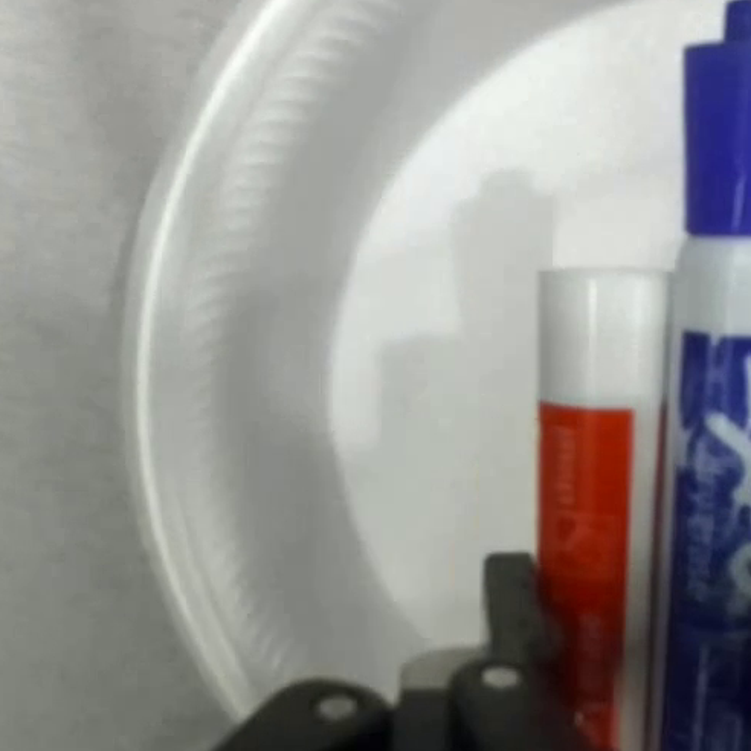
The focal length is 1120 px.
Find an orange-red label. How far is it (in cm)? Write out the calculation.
Location: (583, 435)
Edges: (539, 575), (624, 578)
Size in pixels = √((624 − 539)² + (578 − 575)²) = 85 px
Actual size ≈ 1.2 cm
Depth = focal length × actual size ÷ size in pixels = 1120 × 1.2 ÷ 85 = 15.8 cm
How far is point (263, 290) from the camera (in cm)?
21.4
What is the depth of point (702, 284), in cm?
14.1
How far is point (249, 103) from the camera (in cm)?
19.6
